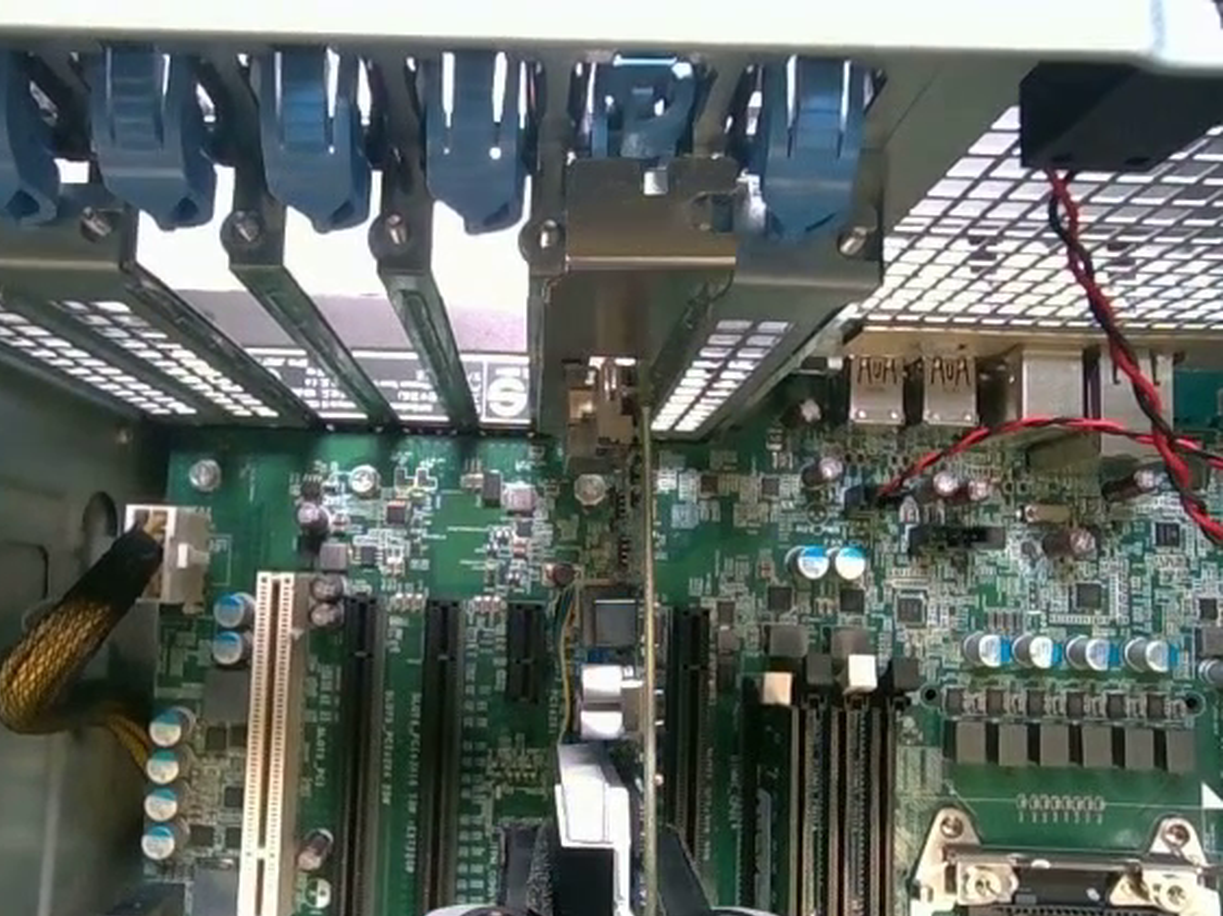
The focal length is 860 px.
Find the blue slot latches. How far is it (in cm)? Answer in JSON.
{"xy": [314, 131], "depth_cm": 10.1}
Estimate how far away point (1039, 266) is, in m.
0.15
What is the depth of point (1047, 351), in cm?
19.5
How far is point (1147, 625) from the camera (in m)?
0.22
